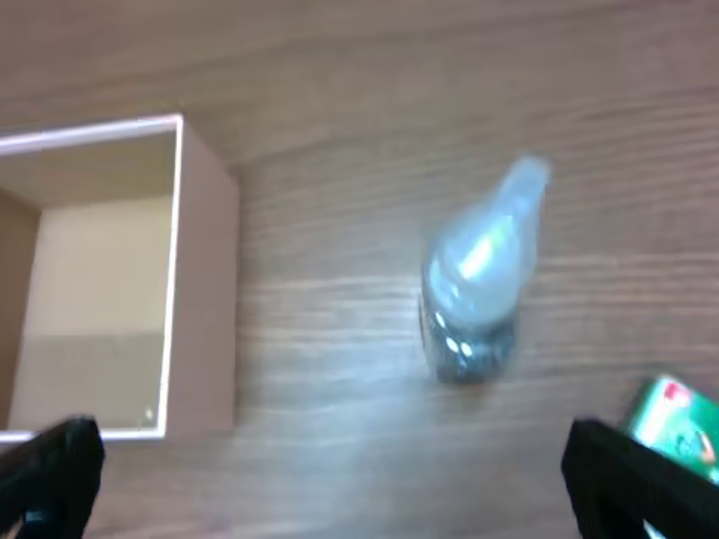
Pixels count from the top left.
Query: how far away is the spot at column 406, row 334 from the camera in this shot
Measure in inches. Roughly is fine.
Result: The camera is 13 inches from the spot at column 406, row 334.
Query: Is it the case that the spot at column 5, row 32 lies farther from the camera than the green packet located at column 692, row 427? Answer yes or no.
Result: Yes
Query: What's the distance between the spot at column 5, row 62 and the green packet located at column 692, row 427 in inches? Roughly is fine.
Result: Approximately 25 inches.
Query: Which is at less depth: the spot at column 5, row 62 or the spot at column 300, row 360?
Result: The spot at column 300, row 360, I think.
